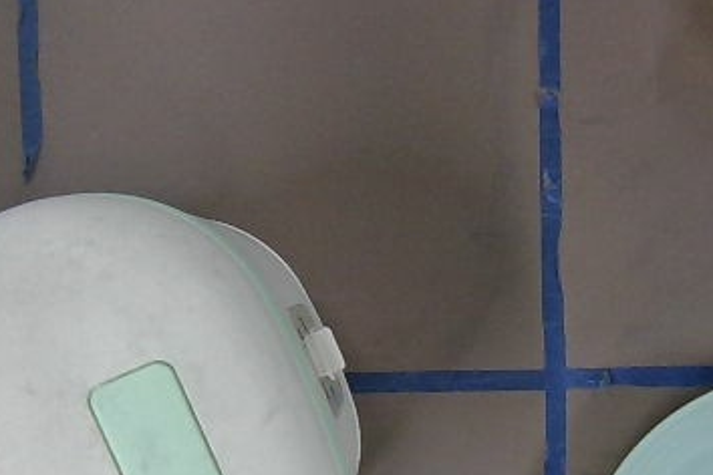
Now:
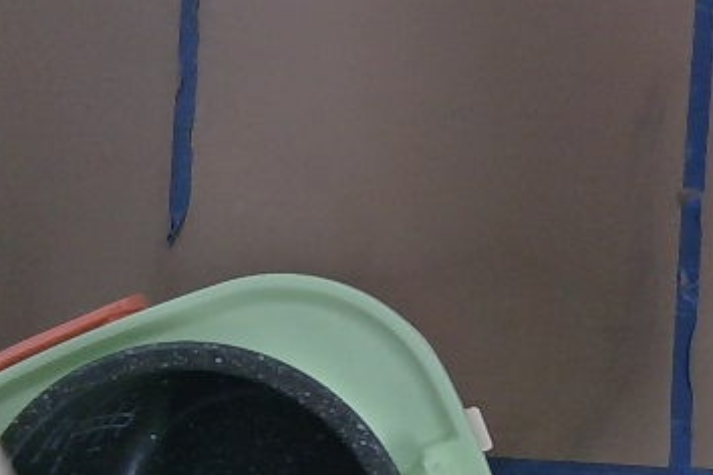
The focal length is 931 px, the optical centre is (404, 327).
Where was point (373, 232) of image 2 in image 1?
[231, 154]
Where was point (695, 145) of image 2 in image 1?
[549, 43]
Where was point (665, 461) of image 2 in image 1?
[540, 364]
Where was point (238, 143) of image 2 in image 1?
[85, 72]
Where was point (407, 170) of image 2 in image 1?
[260, 88]
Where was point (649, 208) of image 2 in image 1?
[507, 110]
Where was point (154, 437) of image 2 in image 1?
hidden
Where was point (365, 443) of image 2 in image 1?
moved
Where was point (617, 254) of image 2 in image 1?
[478, 160]
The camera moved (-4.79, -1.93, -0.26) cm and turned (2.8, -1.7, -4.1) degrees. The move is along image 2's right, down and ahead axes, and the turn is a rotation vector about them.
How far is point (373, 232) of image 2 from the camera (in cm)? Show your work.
Same point in image 1: (231, 154)
Lens distortion: small
Without the rotation = (231, 154) rotated by (-2.8, 1.7, 4.1) degrees = (272, 191)
Parallax in x = 272 - 373 = -101 px
Pixels from centre = 272 - 404 = -132 px
Depth = (focal length · move right - pixels from centre · move ahead) / parallax = (931 · (-4.79) - (-132) · (-0.26)) / (-101) = (-4459.49 - 34.32) / (-101) = -4493.81 / (-101) = 44.5 cm
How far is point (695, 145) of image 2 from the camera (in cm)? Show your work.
Same point in image 1: (549, 43)
Lens distortion: small
Without the rotation = (549, 43) rotated by (-2.8, 1.7, 4.1) degrees = (593, 103)
Parallax in x = 593 - 695 = -102 px
Pixels from centre = 593 - 404 = 189 px
Depth = (focal length · move right - pixels from centre · move ahead) / parallax = (931 · (-4.79) - 189 · (-0.26)) / (-102) = (-4459.49 - (-49.14)) / (-102) = -4410.35 / (-102) = 43.2 cm
